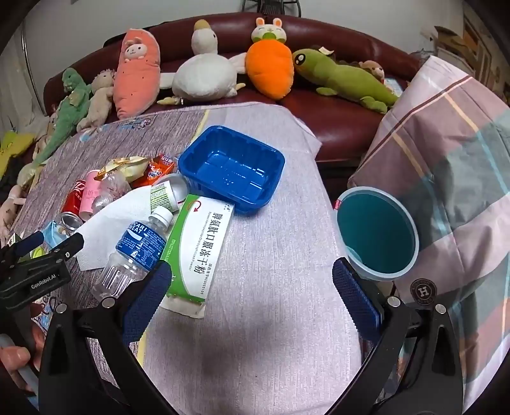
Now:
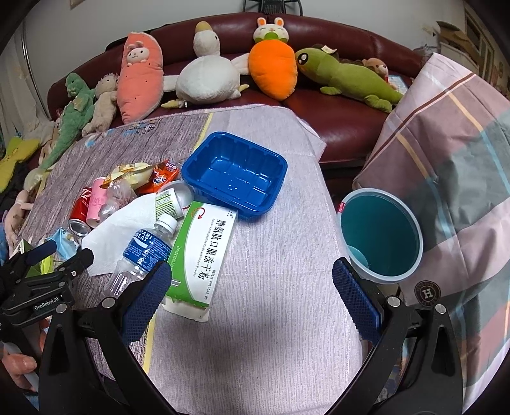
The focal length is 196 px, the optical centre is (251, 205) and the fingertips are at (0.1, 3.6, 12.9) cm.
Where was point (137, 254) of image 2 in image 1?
[131, 247]
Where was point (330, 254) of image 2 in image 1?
[328, 249]
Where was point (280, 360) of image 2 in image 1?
[279, 358]
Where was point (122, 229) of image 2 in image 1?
[116, 221]
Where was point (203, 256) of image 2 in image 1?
[199, 249]
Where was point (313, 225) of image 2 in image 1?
[311, 220]
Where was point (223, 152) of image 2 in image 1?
[220, 146]
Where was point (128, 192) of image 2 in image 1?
[123, 185]
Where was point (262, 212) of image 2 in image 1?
[259, 205]
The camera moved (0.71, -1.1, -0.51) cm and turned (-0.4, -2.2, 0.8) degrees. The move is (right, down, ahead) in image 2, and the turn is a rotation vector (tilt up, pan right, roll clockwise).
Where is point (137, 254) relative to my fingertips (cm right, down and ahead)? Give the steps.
Match in image 1: (131, 247)
Lens distortion: too large to triangulate
Depth by eye ≈ 21.6 cm
Right of the camera ≈ -14.6 cm
Down from the camera ≈ 6.3 cm
From the fingertips = (right, down, depth) − fingertips = (-14.6, 6.3, 21.6) − (0.1, 3.6, 12.9) = (-14.7, 2.7, 8.7) cm
Is that point where the fingertips would close? no
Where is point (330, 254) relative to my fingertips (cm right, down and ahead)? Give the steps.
Match in image 1: (328, 249)
Lens distortion: small
Without the rotation = (328, 249) rotated by (0.4, 2.2, -0.8) degrees = (337, 247)
Shift in x = 337 − 330 = 7 px, too small to triangulate
Depth by eye ≈ 26.3 cm
Right of the camera ≈ 11.4 cm
Down from the camera ≈ 7.1 cm
From the fingertips = (right, down, depth) − fingertips = (11.4, 7.1, 26.3) − (0.1, 3.6, 12.9) = (11.3, 3.5, 13.4) cm
Is that point where the fingertips would close? no
